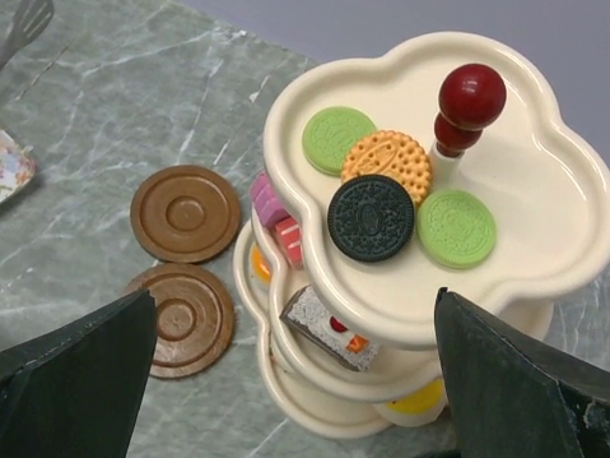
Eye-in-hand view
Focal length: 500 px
Which side of the image would the brown saucer at 185,209 move toward on its way to the orange biscuit at 392,153, the left or the right?
A. right
B. left
=> A.
Using the orange biscuit at 392,153 as the baseline, is the brown saucer at 185,209 farther from the camera or closer to it?
A. closer
B. farther
=> B.
Getting the green biscuit at 335,128 to the brown saucer at 185,209 means moving it which way on screen, right or left?
A. right
B. left
=> B.
Would the brown saucer at 185,209 turn out too wide for fingers spreading to 200 millimeters?
A. Yes
B. No
=> B.
In the image, is the green biscuit at 335,128 down or up with respect to the brown saucer at 185,209?
A. down
B. up
=> B.
